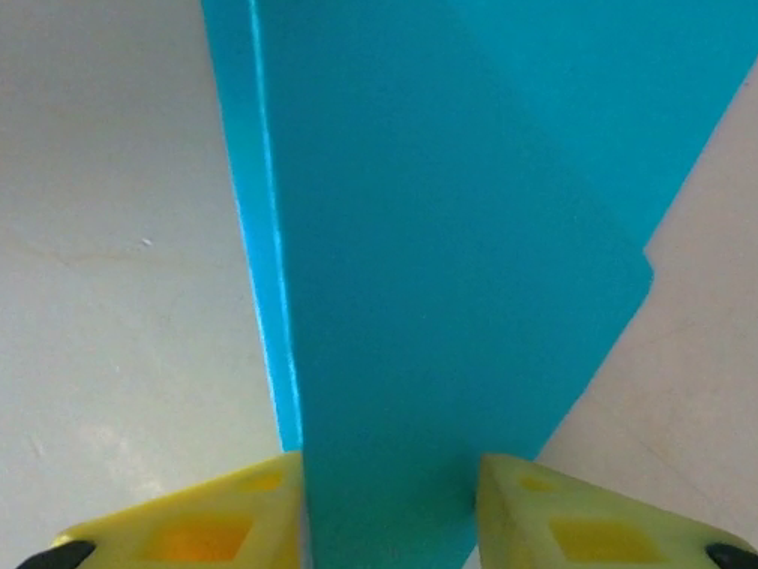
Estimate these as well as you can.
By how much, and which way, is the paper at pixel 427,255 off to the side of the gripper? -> Close to 0.004 m right.
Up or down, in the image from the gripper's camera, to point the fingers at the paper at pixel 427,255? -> Head up to aim at the paper at pixel 427,255.
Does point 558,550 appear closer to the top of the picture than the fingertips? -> No.
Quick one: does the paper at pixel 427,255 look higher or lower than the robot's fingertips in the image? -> The paper at pixel 427,255 is higher in the image.
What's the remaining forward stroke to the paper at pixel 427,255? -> Close to 0.027 m.
